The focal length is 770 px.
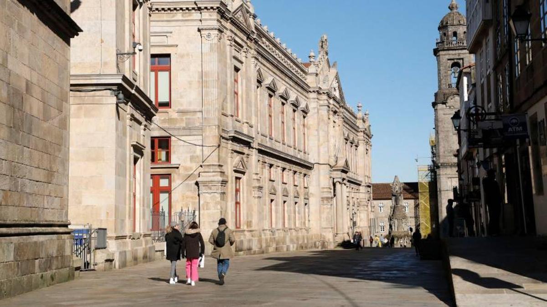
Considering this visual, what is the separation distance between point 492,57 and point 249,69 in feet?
52.0

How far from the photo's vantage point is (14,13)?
49.4ft

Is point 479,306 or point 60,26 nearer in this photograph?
point 479,306

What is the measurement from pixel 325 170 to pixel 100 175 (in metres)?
36.4

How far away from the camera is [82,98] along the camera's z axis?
23.7 meters

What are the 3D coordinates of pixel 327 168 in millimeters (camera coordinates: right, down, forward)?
(4075, 1144, 58719)

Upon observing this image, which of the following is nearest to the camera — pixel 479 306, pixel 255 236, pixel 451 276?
pixel 479 306

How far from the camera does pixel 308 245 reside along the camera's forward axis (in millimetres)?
55125

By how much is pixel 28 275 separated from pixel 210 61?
2165 cm

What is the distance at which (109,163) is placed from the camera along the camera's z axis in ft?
77.0

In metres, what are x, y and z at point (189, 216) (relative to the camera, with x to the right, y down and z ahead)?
(-3.74, 2.83, 34.53)

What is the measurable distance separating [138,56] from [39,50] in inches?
423

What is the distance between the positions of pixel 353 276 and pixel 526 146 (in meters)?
6.43

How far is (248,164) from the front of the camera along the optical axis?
4088cm

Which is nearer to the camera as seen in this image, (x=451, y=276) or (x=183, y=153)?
(x=451, y=276)

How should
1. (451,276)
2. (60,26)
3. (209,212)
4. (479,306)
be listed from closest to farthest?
1. (479,306)
2. (451,276)
3. (60,26)
4. (209,212)

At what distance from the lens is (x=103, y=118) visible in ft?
77.2

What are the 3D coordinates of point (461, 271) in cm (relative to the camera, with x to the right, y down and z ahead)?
(348, 218, 1426)

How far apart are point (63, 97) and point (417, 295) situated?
9325mm

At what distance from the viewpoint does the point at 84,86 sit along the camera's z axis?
76.9 feet

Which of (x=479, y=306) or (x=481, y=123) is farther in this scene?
(x=481, y=123)

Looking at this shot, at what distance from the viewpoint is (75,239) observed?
71.1ft

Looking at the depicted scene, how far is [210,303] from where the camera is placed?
13664 millimetres
